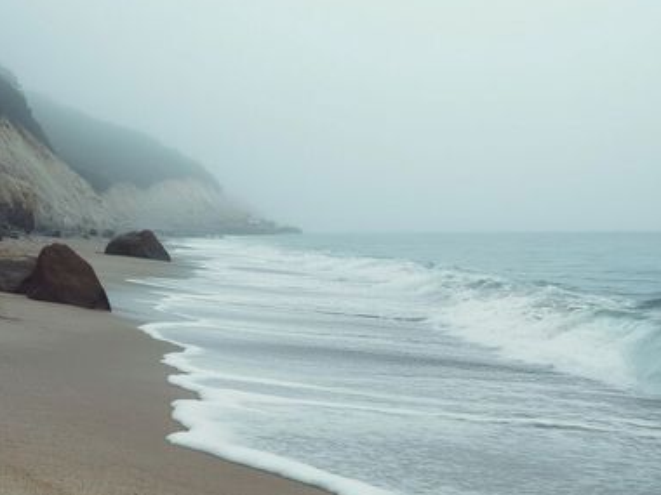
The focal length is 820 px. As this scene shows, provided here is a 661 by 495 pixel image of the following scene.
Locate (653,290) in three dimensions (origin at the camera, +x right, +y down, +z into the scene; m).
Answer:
(10.31, 1.39, 25.33)

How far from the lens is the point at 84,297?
14027 mm

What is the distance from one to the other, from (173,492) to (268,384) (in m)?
4.20

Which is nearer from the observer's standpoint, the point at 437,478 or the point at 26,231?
the point at 437,478

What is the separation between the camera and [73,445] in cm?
522

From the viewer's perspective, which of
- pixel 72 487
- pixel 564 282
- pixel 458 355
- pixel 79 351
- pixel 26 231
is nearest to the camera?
pixel 72 487

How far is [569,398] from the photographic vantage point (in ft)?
30.7

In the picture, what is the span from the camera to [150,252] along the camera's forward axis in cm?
3274

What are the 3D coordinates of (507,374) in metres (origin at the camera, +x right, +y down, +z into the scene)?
(2.42, 1.74, 11.04)

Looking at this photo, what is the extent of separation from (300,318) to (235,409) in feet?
30.1

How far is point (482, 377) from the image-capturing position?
10.5 metres

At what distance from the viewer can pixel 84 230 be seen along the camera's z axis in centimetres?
5790

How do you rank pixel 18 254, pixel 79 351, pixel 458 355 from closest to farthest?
pixel 79 351
pixel 458 355
pixel 18 254

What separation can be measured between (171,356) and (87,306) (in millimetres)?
4422

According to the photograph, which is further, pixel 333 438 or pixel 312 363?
pixel 312 363

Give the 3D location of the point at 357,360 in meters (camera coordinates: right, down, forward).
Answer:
(0.38, 1.55, 11.20)

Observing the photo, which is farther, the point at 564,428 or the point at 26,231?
the point at 26,231

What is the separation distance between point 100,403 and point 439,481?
2.98 m

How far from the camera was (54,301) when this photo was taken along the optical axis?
13.9 metres

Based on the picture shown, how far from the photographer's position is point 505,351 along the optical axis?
44.7ft

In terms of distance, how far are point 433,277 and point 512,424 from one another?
70.8 ft

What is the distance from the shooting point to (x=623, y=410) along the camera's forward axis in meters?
8.74

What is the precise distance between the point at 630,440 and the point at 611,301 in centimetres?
1468
